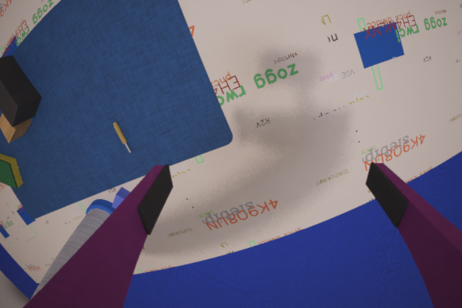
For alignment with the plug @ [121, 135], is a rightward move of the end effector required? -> No.
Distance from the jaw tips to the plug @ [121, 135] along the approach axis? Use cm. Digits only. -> 19.1
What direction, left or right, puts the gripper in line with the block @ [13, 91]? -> left
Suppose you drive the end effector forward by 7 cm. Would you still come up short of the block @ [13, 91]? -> Yes.
